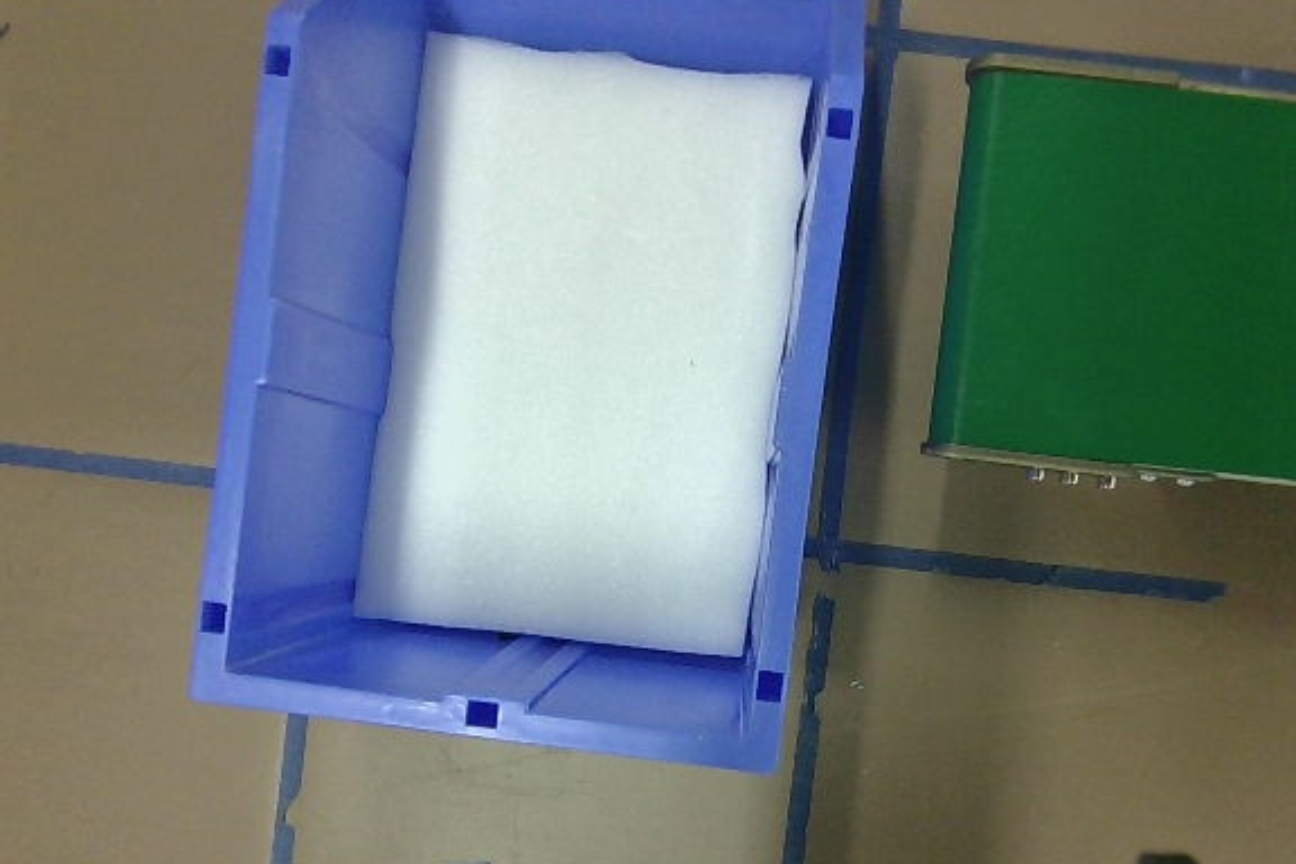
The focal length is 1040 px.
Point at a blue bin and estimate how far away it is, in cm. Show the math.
Position in the image: (282, 644)
Opposite edges: (237, 304), (825, 372)
Size in pixels = √((825 − 237)² + (372 − 304)²) = 592 px
Physical size ≈ 20.0 cm
Distance = focal length × physical size ÷ size in pixels = 1040 × 20.0 ÷ 592 = 35.1 cm
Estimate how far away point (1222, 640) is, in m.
0.48
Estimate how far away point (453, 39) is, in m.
0.45
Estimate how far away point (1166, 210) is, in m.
0.41
